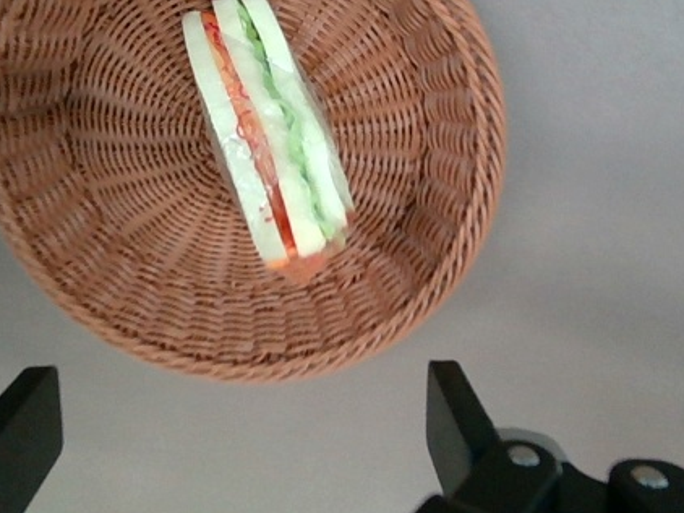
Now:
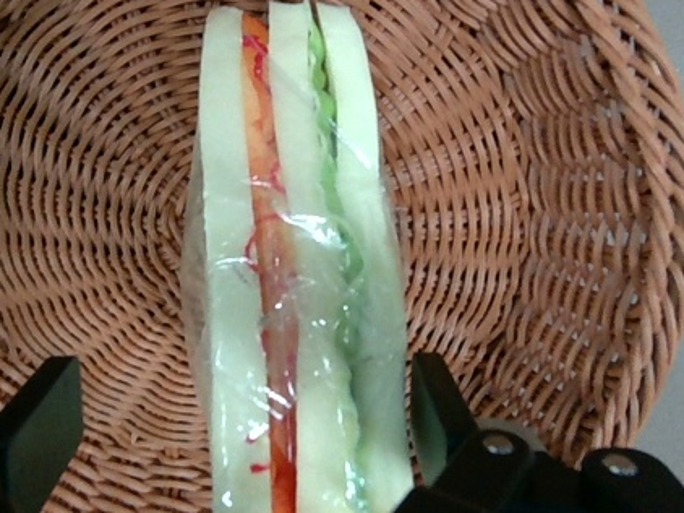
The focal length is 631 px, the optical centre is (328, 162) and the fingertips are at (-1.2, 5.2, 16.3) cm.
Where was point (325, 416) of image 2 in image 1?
[292, 187]
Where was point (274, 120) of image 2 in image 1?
[233, 63]
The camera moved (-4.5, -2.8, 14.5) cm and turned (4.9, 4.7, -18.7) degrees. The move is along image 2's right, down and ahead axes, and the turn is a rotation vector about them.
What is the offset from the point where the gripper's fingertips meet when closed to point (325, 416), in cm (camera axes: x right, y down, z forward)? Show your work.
Same point in image 1: (292, 187)
Lens distortion: small
Without the rotation = (292, 187) rotated by (-4.9, -4.7, 18.7) degrees = (225, 219)
Disparity in y = 219 - 416 = -197 px
Pixels from centre = 219 - 162 = 57 px
Depth = (focal length * move down - pixels from centre * move ahead) / disparity = (631 * (-2.8) - 57 * 14.5) / (-197) = (-1766.8 - 826.5) / (-197) = -2593.3 / (-197) = 13.2 cm
Right of the camera = (x - centre x) * depth / focal length = (325 - 328) * 13.2 / 631 = -0.1 cm
Down from the camera = (y - centre y) * depth / focal length = (416 - 162) * 13.2 / 631 = 5.3 cm
From the fingertips = (right, down, depth) - fingertips = (-0.1, 5.3, 13.2) - (-1.2, 5.2, 16.3) = (1.1, 0.1, -3.1) cm
Is that point where the fingertips would close? maybe
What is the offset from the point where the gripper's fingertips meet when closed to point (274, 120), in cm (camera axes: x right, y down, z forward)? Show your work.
Same point in image 1: (233, 63)
Lens distortion: small
Without the rotation = (233, 63) rotated by (-4.9, -4.7, 18.7) degrees = (210, 82)
Disparity in x = 210 - 274 = -64 px
Pixels from centre = 210 - 328 = -118 px
Depth = (focal length * move right - pixels from centre * move ahead) / disparity = (631 * (-4.5) - (-118) * 14.5) / (-64) = (-2839.5 - (-1711)) / (-64) = -1128.5 / (-64) = 17.6 cm
Right of the camera = (x - centre x) * depth / focal length = (274 - 328) * 17.6 / 631 = -1.5 cm
Down from the camera = (y - centre y) * depth / focal length = (120 - 162) * 17.6 / 631 = -1.2 cm
From the fingertips = (right, down, depth) - fingertips = (-1.5, -1.2, 17.6) - (-1.2, 5.2, 16.3) = (-0.3, -6.4, 1.3) cm
Is that point where the fingertips would close? no
